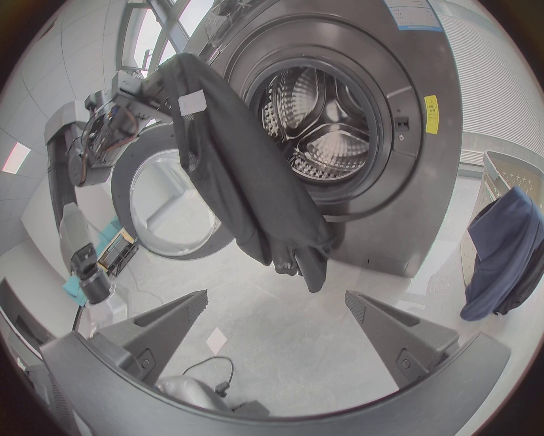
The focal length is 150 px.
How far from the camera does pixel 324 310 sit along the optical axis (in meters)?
0.43

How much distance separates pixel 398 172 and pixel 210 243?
53.3 cm

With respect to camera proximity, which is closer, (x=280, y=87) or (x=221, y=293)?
(x=280, y=87)

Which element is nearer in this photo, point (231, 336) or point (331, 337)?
point (331, 337)

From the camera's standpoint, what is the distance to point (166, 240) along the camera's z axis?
16.90 inches

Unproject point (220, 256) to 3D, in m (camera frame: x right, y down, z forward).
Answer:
(-0.331, 0.246, 0.885)

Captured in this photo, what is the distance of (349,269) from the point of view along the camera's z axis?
0.50m

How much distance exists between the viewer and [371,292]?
1.312ft

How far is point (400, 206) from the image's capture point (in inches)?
9.37

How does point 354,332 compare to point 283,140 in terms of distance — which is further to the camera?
point 283,140

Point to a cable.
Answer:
(232, 369)

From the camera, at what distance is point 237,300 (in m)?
0.60

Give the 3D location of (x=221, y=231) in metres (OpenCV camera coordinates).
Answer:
(-0.168, 0.045, 0.472)

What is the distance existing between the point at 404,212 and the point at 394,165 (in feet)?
0.34

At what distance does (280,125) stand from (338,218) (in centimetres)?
49.0

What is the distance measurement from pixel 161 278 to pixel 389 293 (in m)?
1.48

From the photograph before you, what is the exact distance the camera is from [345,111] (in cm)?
39.6

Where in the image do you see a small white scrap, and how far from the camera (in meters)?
[217, 341], 0.479 meters

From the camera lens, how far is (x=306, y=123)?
0.52 metres
